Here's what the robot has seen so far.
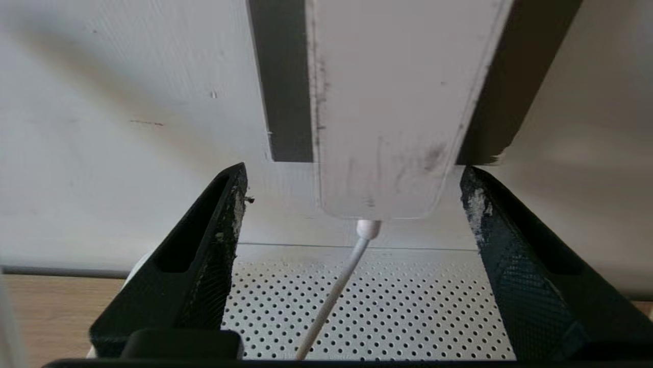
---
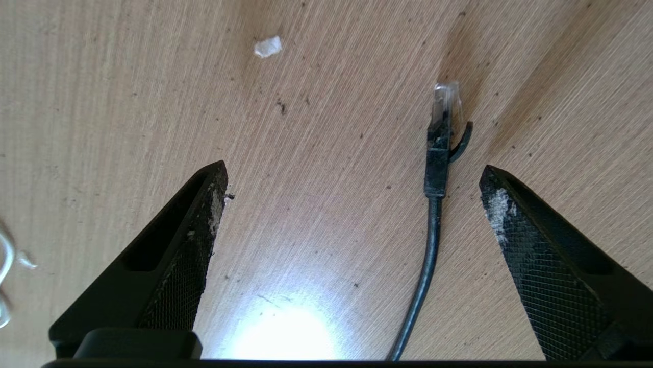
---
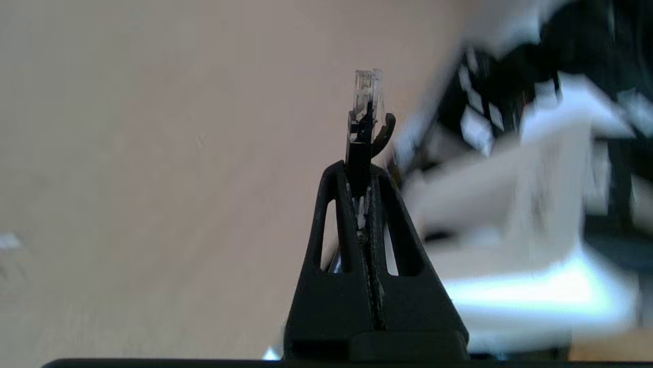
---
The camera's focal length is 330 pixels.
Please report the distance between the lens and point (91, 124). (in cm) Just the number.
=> 27.5
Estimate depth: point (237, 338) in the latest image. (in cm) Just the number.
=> 29.9
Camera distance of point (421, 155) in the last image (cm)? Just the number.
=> 43.2
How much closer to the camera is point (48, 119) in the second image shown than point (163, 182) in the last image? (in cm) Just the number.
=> 15.4
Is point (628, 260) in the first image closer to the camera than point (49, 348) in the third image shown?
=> yes
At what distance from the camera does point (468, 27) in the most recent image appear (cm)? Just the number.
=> 52.8
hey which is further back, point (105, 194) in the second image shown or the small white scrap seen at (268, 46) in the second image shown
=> point (105, 194) in the second image shown
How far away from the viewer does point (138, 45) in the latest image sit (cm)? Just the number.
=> 30.1
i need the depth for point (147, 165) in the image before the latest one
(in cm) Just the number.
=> 14.4
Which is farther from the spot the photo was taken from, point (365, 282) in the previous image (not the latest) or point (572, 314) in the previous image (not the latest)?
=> point (365, 282) in the previous image (not the latest)
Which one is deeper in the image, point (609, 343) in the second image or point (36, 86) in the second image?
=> point (36, 86) in the second image
